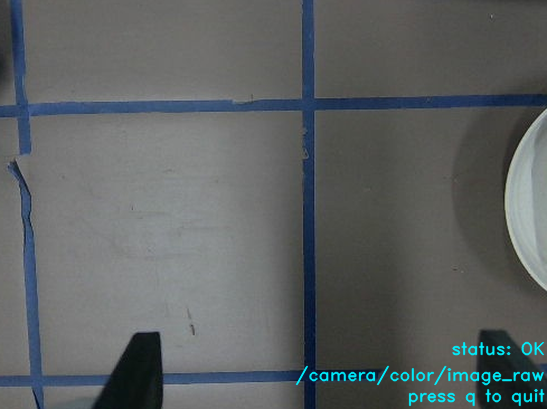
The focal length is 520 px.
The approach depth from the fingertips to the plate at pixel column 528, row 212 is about 28.1 cm.
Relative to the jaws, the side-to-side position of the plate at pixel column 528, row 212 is 20.4 cm to the right.
